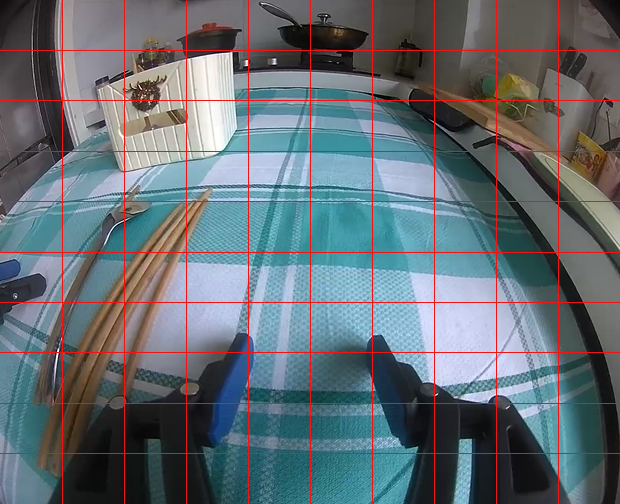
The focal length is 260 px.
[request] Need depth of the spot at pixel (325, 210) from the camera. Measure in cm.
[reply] roughly 20.1 cm
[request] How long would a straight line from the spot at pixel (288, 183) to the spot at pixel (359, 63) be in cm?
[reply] roughly 114.6 cm
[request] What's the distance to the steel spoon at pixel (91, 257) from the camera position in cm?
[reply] roughly 15.7 cm
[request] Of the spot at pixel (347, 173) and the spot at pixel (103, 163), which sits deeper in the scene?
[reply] the spot at pixel (103, 163)
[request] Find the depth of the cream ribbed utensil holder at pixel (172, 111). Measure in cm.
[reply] roughly 22.4 cm
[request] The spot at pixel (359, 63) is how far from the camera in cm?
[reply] roughly 96.7 cm
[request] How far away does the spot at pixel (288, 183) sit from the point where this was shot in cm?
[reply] roughly 23.1 cm
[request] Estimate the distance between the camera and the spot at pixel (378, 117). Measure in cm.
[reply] roughly 43.0 cm
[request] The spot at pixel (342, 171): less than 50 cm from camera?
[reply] yes
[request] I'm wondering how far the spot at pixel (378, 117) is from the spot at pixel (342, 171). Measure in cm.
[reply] roughly 26.7 cm
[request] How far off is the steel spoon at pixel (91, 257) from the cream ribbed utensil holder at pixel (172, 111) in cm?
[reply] roughly 17.6 cm
